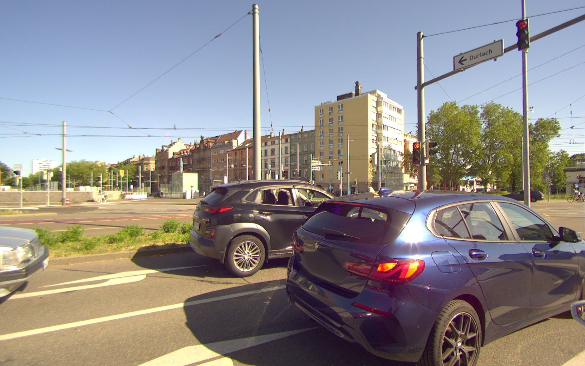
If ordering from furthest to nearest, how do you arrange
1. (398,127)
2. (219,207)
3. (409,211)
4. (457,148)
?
(398,127) > (457,148) > (219,207) > (409,211)

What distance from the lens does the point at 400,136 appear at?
79567 mm

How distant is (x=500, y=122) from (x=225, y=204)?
78815 mm

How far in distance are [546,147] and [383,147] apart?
3560 cm

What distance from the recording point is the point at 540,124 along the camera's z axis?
67.0m

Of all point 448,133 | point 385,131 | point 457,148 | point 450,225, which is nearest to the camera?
point 450,225

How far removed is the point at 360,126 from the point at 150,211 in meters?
58.6

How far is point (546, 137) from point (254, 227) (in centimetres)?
8393

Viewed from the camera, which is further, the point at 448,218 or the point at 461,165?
the point at 461,165

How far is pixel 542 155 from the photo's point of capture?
63570 millimetres

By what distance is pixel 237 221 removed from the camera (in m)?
4.80

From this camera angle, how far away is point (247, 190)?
5.11 m

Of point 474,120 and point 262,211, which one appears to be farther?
point 474,120

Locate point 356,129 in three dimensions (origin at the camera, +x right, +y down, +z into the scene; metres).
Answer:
(14.61, -12.64, 70.50)

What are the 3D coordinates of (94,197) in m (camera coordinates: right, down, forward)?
(-26.23, 1.53, 39.35)

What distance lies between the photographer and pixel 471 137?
196 ft

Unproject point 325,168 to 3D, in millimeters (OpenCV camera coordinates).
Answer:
(7858, -4141, 76630)

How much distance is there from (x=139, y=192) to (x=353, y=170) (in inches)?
1789

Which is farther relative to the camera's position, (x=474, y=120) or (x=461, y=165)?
(x=461, y=165)

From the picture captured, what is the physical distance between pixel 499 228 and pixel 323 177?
244ft

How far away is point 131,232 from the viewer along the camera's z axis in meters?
8.68

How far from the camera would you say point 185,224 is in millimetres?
9824

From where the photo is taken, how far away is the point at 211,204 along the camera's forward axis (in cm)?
486
